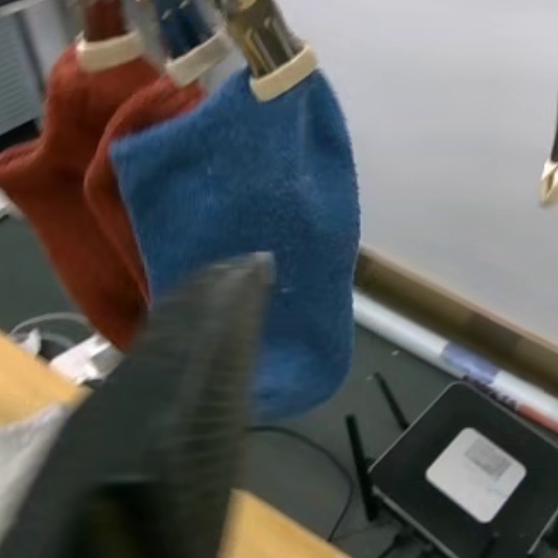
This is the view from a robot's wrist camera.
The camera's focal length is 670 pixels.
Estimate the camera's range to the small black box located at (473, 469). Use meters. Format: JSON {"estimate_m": 0.943}
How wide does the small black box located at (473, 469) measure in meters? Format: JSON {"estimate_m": 0.229}
